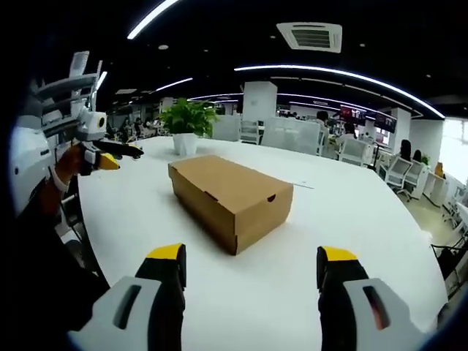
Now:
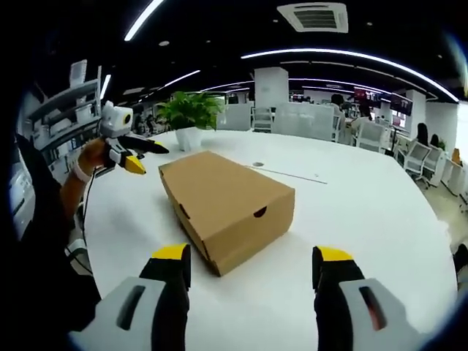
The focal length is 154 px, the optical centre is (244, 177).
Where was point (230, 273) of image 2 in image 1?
[242, 253]
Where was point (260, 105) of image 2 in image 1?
[247, 118]
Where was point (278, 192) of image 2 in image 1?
[280, 186]
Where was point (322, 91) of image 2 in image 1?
[308, 107]
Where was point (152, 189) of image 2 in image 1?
[157, 185]
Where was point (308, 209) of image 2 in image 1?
[299, 207]
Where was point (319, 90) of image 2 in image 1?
[305, 106]
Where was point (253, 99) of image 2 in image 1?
[240, 112]
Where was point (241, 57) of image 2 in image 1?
[235, 69]
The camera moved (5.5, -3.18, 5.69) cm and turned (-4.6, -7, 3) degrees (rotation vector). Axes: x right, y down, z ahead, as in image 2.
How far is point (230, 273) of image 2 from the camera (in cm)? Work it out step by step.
Same point in image 1: (242, 253)
Lens distortion: too large to triangulate
Estimated depth ≈ 19.9 cm
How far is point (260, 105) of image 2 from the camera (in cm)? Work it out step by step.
Same point in image 1: (247, 118)
Lens distortion: too large to triangulate
Estimated depth ≈ 501.7 cm
